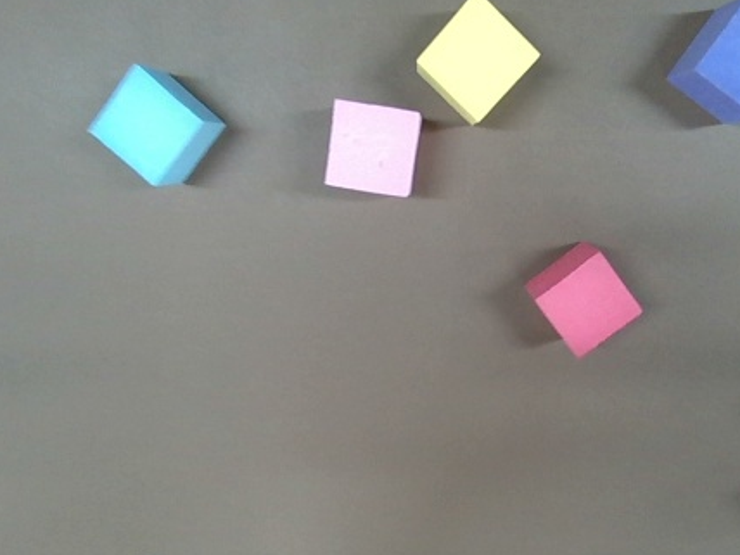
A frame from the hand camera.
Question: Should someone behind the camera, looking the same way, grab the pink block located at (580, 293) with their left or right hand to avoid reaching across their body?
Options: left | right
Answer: right

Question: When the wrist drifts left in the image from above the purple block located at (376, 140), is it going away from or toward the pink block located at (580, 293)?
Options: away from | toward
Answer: away from

